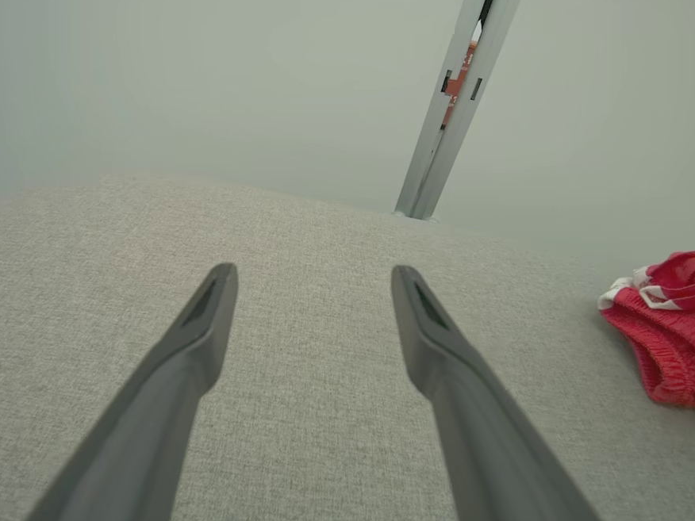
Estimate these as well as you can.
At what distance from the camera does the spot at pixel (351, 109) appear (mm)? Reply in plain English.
Close to 671 mm.

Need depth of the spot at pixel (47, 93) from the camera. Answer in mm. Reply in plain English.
624 mm from the camera.

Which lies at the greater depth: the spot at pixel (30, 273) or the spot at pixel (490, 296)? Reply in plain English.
Farther: the spot at pixel (490, 296)

